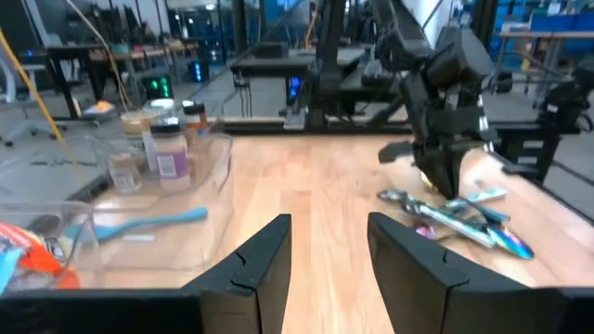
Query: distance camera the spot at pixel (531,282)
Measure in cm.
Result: Around 30.8 cm.
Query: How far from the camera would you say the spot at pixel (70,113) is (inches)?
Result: Around 142.3 in.
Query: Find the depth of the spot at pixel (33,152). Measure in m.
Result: Around 2.891 m.
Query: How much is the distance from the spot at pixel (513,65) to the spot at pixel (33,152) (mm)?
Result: Around 6163 mm.
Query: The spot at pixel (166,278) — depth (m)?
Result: Around 0.324 m.
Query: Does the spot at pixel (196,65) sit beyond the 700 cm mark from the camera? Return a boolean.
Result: False
